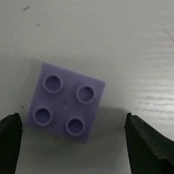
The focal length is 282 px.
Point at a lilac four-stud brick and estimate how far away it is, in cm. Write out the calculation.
Pixel: (66, 102)
Edge pixels: (33, 93), (96, 112)
Span in pixels = √((96 − 33)² + (112 − 93)²) = 66 px
True span ≈ 3.1 cm
Depth = focal length × true span ÷ span in pixels = 282 × 3.1 ÷ 66 = 13.2 cm
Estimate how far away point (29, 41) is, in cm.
14.9
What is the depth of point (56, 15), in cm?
14.8
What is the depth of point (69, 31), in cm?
14.9
